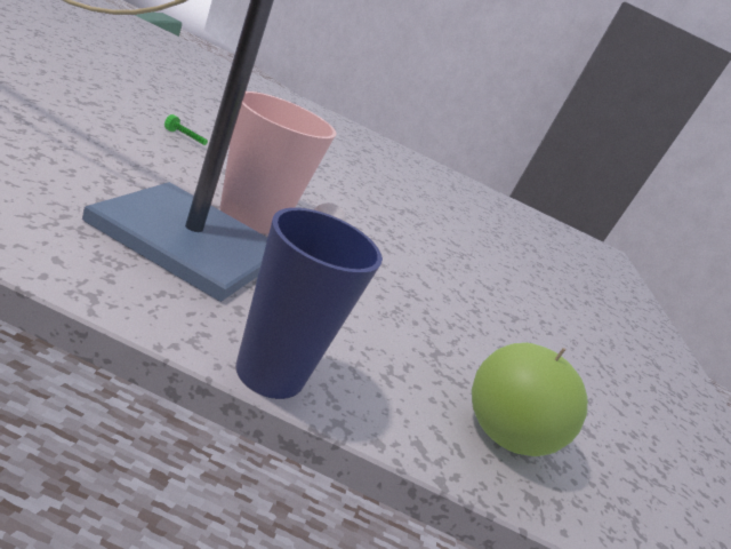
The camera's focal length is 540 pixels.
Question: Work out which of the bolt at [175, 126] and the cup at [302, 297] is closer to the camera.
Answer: the cup

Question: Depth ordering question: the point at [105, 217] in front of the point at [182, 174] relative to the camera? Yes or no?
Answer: yes

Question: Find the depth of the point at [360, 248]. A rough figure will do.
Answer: 33 centimetres

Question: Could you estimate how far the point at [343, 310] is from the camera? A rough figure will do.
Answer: 30 centimetres

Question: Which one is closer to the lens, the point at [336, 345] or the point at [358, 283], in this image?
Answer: the point at [358, 283]

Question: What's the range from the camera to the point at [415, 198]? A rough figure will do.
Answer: 79 centimetres

